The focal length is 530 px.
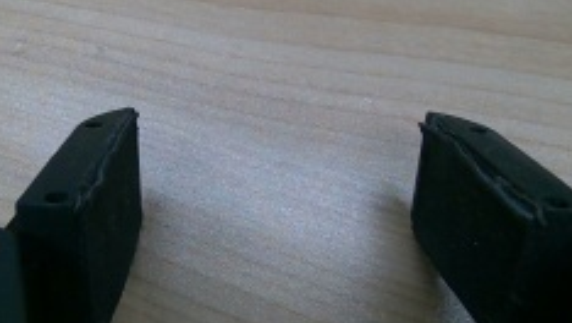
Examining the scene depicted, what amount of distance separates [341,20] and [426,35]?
0.022 metres

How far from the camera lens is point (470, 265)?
82 mm

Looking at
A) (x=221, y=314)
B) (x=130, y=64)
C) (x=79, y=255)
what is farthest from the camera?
(x=130, y=64)

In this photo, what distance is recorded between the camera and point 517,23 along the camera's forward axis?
13.9 cm

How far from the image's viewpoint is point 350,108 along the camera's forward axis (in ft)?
0.405

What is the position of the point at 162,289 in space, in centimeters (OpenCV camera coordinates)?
(-2.4, 2.5, 10.2)

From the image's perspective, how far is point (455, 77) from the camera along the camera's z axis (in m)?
0.130

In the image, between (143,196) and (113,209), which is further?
(143,196)

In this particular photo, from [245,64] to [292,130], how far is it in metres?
0.021

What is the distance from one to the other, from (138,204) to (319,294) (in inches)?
1.52

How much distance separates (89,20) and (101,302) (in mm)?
82

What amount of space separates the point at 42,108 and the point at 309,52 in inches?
2.52

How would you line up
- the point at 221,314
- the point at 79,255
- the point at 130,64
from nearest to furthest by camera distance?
the point at 79,255 < the point at 221,314 < the point at 130,64

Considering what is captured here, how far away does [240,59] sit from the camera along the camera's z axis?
0.127 metres

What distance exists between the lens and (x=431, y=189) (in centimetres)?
9.2

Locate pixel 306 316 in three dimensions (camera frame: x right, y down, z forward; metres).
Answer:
(0.004, 0.029, 0.102)

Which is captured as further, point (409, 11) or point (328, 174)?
point (409, 11)

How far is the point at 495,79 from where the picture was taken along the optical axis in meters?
0.131

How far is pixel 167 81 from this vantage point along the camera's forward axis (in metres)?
0.122

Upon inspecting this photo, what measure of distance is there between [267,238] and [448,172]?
3.9 cm

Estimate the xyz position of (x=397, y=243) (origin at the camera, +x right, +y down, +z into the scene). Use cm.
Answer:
(2.2, 1.6, 11.1)

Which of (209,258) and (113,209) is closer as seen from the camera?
(113,209)

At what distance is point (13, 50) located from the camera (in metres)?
0.122
